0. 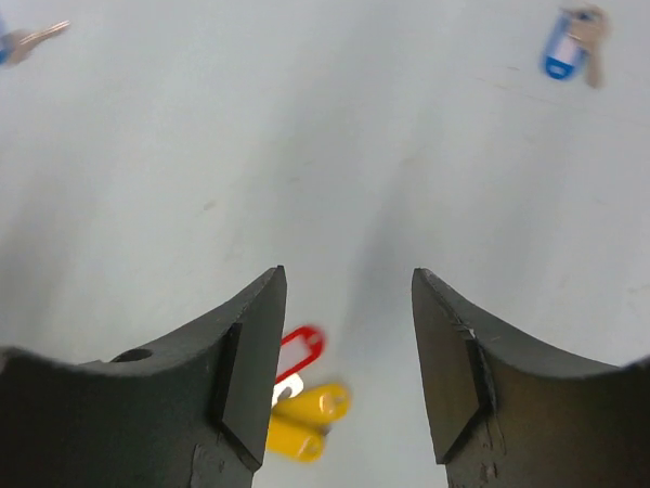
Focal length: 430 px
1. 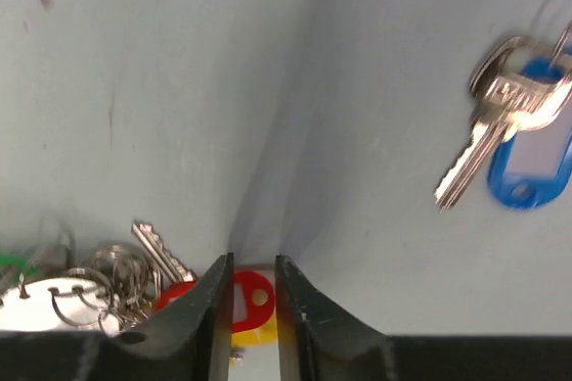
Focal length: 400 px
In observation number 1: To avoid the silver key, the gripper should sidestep right.
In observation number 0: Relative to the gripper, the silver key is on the left.
